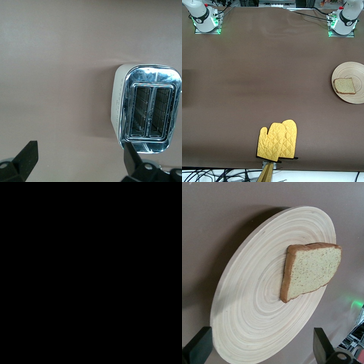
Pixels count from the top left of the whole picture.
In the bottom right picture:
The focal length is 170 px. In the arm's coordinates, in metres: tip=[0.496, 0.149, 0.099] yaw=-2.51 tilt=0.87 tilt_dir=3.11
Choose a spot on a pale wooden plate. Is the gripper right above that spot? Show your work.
Pale wooden plate: pixel (251, 317)
Where the gripper would land: (225, 294)
Offset right in the picture ≈ 0.041 m
Offset up in the picture ≈ -0.091 m
Picture right, in the arm's axes = (cos(yaw), sin(yaw)) = (cos(-2.51), sin(-2.51)) = (-0.807, -0.590)
Picture up, in the arm's axes = (-sin(yaw), cos(yaw)) = (0.590, -0.807)
Move = offset right × picture right + offset up × picture up = 0.041 × (-0.807, -0.590) + (-0.091) × (0.590, -0.807) = (-0.087, 0.049) m
New position = tip + move = (0.496, 0.149) + (-0.087, 0.049) = (0.409, 0.198) m
Length of the move = √((-0.087)² + 0.049²) = 0.100 m
Lined up (within 0.02 m)? 0.100 ≥ 0.02, so no
